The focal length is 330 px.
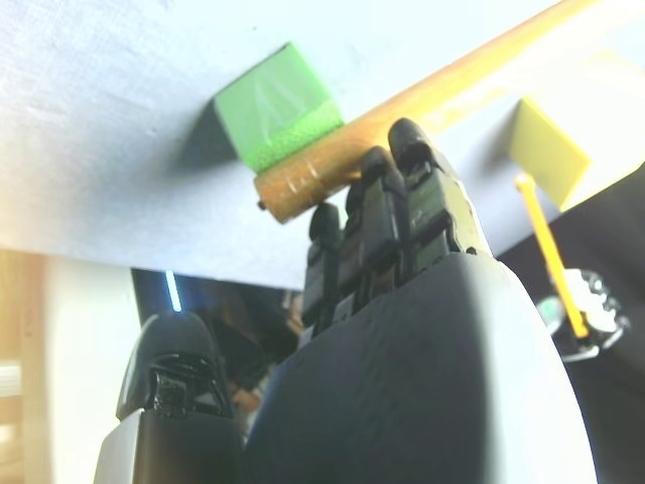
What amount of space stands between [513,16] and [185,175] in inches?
11.16

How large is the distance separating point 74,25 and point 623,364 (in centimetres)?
109.1

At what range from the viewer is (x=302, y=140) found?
0.186 metres

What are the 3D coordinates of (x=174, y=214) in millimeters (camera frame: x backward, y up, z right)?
(-288, 38, -148)

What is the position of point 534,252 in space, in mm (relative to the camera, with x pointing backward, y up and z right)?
(-847, 13, 484)

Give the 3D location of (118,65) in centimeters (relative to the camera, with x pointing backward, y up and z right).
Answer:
(-18.0, 10.6, -12.5)

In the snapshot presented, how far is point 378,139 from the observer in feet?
0.574

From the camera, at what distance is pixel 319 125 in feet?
0.603

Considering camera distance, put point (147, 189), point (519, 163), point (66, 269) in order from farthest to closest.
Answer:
point (66, 269) → point (519, 163) → point (147, 189)

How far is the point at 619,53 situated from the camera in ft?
1.142

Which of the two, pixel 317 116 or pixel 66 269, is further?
pixel 66 269

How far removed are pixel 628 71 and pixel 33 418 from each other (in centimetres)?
92.0

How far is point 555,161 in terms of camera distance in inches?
13.63

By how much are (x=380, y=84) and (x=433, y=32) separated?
1.98 inches

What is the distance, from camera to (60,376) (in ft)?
1.720

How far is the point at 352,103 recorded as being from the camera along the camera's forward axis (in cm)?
26.4

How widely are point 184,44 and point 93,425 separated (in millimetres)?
591

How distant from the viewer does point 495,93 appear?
0.179 m

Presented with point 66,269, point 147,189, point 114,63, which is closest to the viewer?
point 114,63

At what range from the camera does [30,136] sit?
0.191 m

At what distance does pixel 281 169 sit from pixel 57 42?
0.125 metres

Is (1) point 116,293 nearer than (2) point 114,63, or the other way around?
(2) point 114,63

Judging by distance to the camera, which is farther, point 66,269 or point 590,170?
point 66,269
